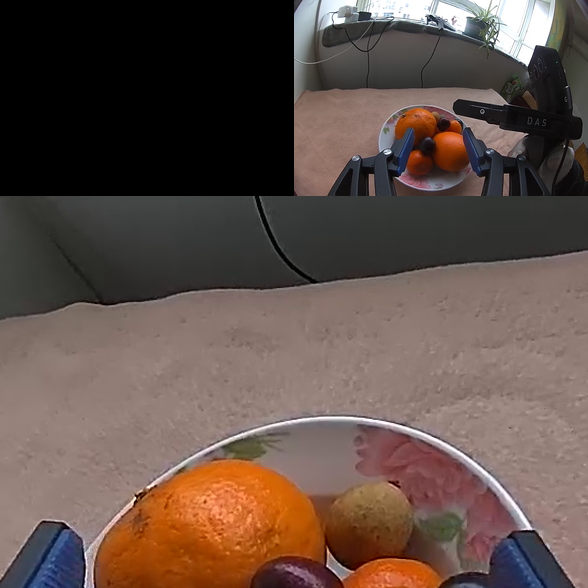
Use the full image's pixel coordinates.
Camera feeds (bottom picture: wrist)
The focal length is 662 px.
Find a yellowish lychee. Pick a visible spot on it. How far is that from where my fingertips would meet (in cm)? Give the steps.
Where the fingertips would meet: pixel (287, 546), depth ≈ 12.9 cm
Yellowish lychee: pixel (369, 524), depth ≈ 19.0 cm
Ahead = object depth - fingertip depth = 19.0 - 12.9 = 6.1 cm
Right of the fingertips ≈ 2.5 cm
Down from the fingertips ≈ 1.1 cm
Straight-line distance = sqrt(ahead^2 + right^2 + down^2) = sqrt(6.1^2 + 2.5^2 + 1.1^2) = 6.7 cm
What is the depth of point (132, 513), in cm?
19.0
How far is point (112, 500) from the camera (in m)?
0.306
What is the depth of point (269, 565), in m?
0.163
